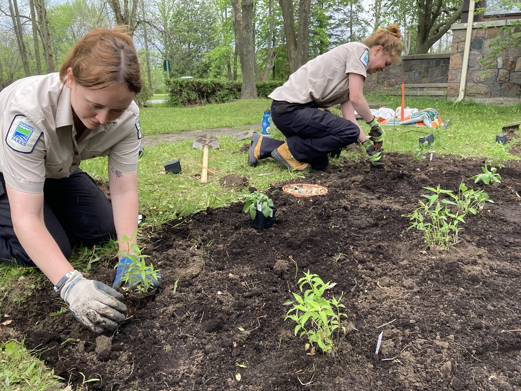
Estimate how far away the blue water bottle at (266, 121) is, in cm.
516.0
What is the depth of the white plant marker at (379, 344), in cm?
128.5
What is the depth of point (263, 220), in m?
2.256
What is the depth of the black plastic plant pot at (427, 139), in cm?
417.6
